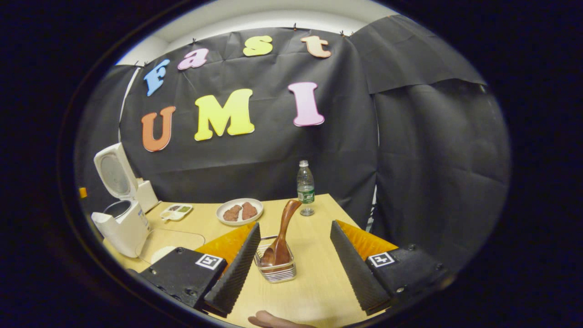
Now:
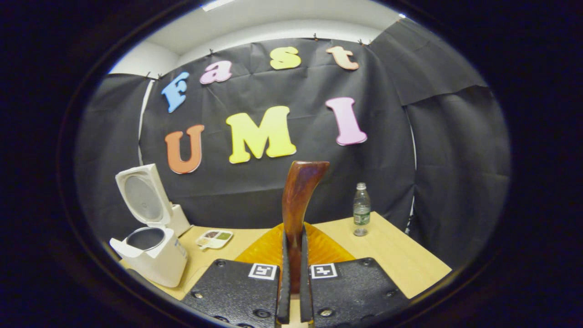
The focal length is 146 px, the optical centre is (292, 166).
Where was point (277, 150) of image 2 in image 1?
[237, 128]
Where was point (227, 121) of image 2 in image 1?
[196, 102]
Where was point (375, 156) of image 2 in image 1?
[335, 139]
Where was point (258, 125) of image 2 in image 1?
[222, 105]
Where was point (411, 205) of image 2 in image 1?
[373, 193]
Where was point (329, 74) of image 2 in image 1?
[297, 61]
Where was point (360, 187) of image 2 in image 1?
[302, 164]
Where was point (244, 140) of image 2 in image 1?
[209, 120]
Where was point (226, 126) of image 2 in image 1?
[194, 107]
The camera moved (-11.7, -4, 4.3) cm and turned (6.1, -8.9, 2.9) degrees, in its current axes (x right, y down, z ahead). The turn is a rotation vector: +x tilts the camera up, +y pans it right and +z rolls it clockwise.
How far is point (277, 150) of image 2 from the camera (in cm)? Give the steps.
Match in image 1: (237, 128)
Lens distortion: too large to triangulate
Estimated depth ~ 75.4 cm
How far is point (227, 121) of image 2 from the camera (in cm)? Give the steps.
Match in image 1: (196, 102)
Lens distortion: too large to triangulate
Estimated depth ~ 72.0 cm
